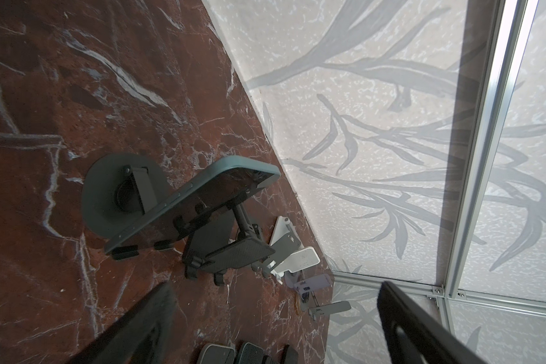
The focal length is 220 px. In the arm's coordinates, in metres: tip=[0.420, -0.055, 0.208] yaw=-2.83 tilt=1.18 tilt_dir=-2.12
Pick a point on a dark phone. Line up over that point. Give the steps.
Dark phone: at (202, 196)
Spot straight below the gripper: (70, 256)
Error right in the picture ≈ 0.015 m
Error up in the picture ≈ 0.044 m
Picture right, in the arm's axes = (cos(yaw), sin(yaw)) = (cos(-2.83), sin(-2.83)) = (-0.952, -0.307)
Picture up, in the arm's axes = (-sin(yaw), cos(yaw)) = (0.307, -0.952)
Move = error right * picture right + error up * picture up = 0.015 * (-0.952, -0.307) + 0.044 * (0.307, -0.952) = (-0.001, -0.046) m
Target = tip + move = (0.420, -0.055) + (-0.001, -0.046) = (0.419, -0.101) m
Distance to move = sqrt((-0.001)^2 + (-0.046)^2) = 0.046 m
Lined up already (within 0.02 m)? 0.046 >= 0.02, so no
